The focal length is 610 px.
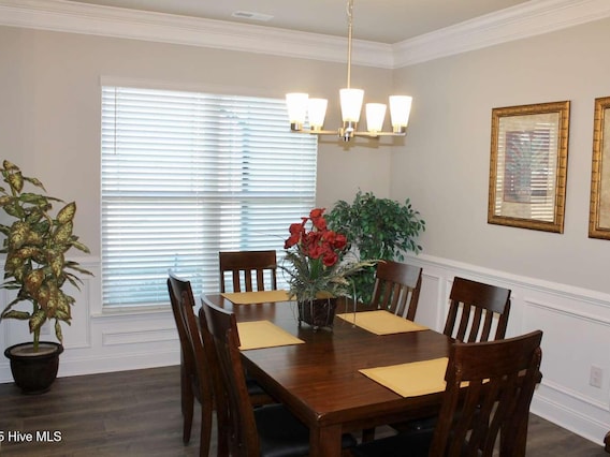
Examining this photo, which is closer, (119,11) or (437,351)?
(437,351)

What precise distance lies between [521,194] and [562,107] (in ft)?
2.07

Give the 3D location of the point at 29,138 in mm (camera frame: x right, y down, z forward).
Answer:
(-1917, -624, 4245)

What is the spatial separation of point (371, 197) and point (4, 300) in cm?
284

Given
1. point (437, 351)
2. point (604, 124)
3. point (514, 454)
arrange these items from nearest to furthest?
point (514, 454) < point (437, 351) < point (604, 124)

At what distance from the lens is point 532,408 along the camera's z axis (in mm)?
4047

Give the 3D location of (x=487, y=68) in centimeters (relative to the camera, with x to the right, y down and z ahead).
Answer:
(131, -115, 436)

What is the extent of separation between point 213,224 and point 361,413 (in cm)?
303

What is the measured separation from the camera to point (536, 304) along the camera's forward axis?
3.95m

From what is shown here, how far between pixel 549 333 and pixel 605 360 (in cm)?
41

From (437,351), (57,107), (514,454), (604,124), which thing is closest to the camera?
(514,454)

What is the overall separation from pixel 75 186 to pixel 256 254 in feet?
4.76

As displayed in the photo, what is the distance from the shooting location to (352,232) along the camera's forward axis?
194 inches

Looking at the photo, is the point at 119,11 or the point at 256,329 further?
the point at 119,11

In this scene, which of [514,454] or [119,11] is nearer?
[514,454]

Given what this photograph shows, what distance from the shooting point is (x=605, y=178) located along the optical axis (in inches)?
138

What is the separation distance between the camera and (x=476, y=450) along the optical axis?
2116 mm

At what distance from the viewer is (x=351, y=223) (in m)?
4.94

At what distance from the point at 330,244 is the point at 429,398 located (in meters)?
0.93

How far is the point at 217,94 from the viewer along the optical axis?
15.7 ft

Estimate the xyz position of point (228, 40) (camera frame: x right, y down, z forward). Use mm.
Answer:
(-598, -1467, 4738)

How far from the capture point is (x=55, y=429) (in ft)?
11.6

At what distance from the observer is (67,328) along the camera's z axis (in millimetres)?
4466
